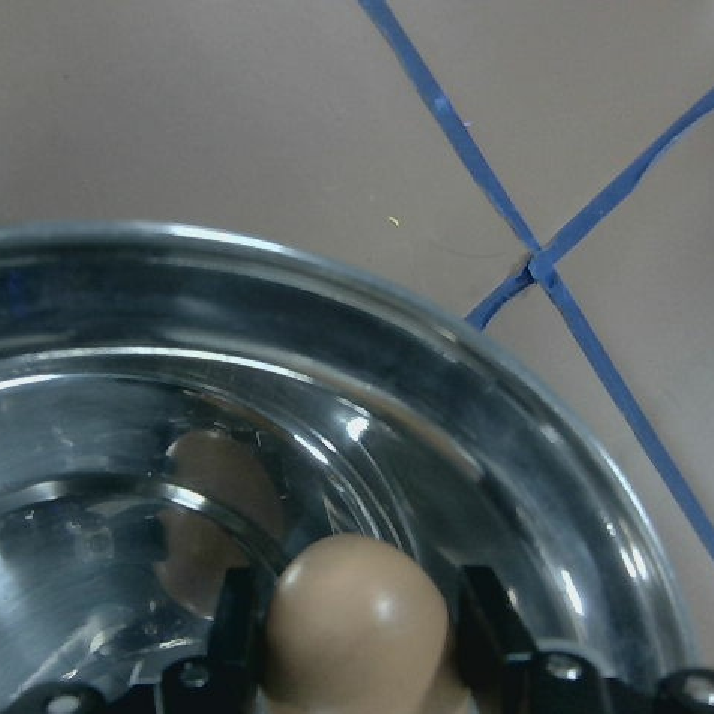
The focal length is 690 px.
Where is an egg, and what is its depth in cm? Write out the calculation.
Location: (356, 623)
Opposite edges: (266, 627), (449, 627)
Span in pixels = 449 - 266 = 183 px
True span ≈ 3.8 cm
Depth = focal length · true span / span in pixels = 690 · 3.8 / 183 = 14.3 cm
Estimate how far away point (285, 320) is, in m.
0.17
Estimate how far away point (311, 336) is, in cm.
17.1
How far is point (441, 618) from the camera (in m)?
0.14
